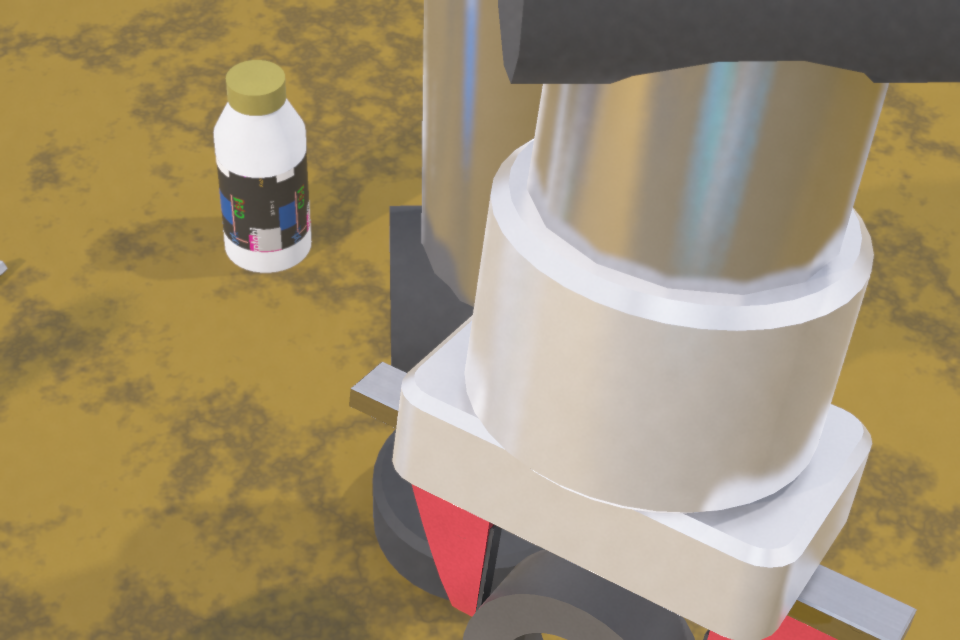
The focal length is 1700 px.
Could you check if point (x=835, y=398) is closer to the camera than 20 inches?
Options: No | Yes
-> No
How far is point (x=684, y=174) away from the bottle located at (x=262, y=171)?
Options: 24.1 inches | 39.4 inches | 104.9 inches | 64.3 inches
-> 24.1 inches
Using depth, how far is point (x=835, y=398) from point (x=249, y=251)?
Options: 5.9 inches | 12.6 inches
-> 12.6 inches
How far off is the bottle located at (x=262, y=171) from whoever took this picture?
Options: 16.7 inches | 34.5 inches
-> 34.5 inches
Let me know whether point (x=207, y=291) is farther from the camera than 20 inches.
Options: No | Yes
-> Yes
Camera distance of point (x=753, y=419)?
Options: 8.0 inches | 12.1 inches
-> 12.1 inches
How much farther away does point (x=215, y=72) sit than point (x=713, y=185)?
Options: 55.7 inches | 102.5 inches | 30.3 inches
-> 30.3 inches
